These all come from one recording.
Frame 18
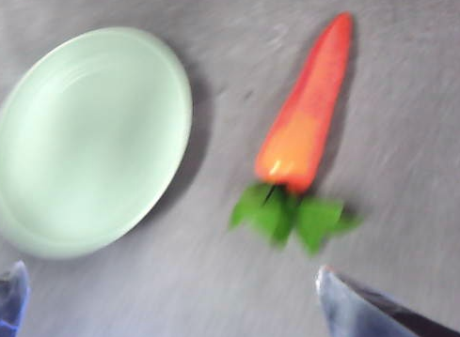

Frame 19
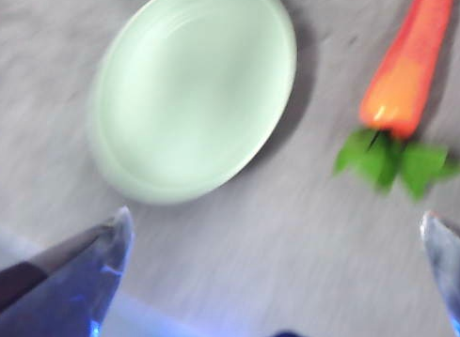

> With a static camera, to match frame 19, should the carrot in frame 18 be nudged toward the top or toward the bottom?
toward the top
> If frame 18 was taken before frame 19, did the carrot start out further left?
yes
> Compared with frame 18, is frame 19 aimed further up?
no
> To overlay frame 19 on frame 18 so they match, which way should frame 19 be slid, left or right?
left
